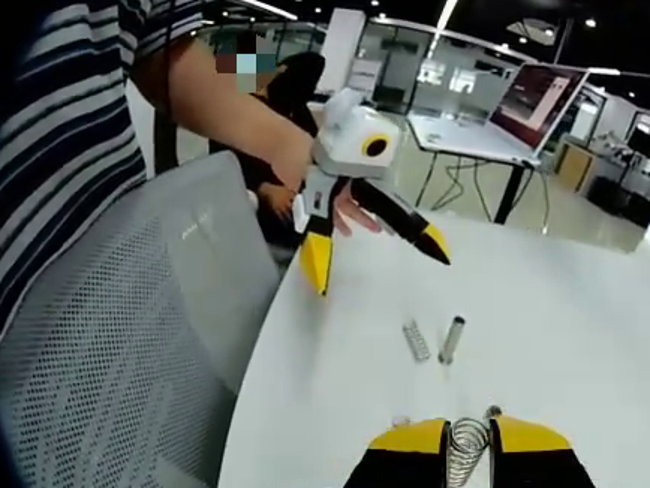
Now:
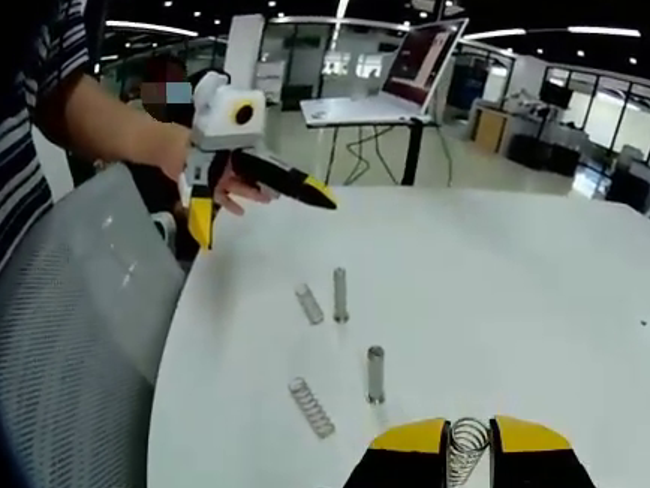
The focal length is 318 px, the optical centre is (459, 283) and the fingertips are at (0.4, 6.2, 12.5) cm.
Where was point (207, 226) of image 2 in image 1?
[324, 268]
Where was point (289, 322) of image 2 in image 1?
[394, 355]
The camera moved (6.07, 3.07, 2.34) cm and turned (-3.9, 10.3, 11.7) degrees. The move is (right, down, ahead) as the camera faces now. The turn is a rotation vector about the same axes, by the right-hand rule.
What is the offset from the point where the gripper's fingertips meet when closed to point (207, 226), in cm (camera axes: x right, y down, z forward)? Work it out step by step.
In image 1: (324, 268)
Lens distortion: too large to triangulate
Depth ≈ 18.3 cm
Right of the camera ≈ -19.3 cm
Down from the camera ≈ -4.3 cm
From the fingertips = (right, down, depth) − fingertips = (-19.3, -4.3, 18.3) − (0.4, 6.2, 12.5) = (-19.7, -10.5, 5.8) cm
Between the fingers? no
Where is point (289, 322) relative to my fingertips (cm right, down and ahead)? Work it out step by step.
In image 1: (394, 355)
Lens distortion: too large to triangulate
Depth ≈ 28.3 cm
Right of the camera ≈ -17.0 cm
Down from the camera ≈ 4.0 cm
From the fingertips = (right, down, depth) − fingertips = (-17.0, 4.0, 28.3) − (0.4, 6.2, 12.5) = (-17.4, -2.2, 15.8) cm
Between the fingers? no
